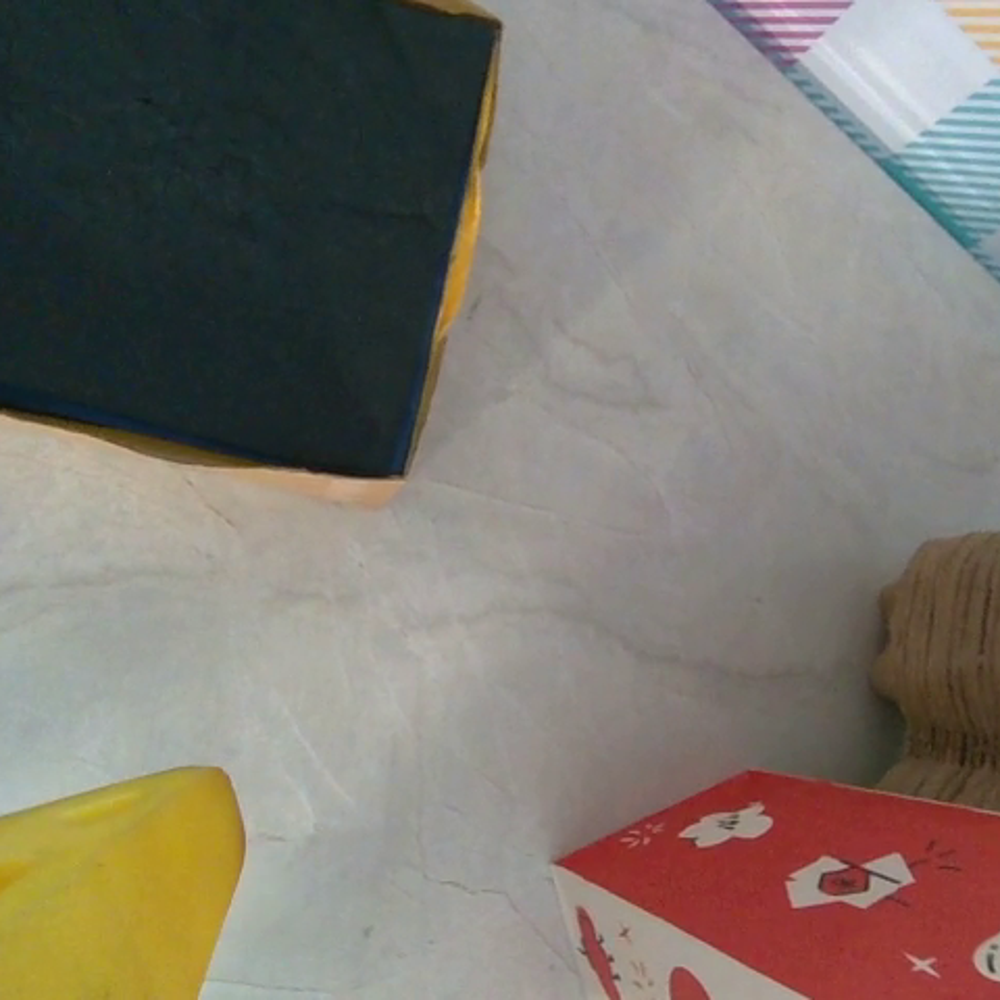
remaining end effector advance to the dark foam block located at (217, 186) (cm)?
About 24.9 centimeters along the axis.
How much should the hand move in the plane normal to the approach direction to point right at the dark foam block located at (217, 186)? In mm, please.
It's 147 millimeters left and 46 millimeters up in the gripper's frame.
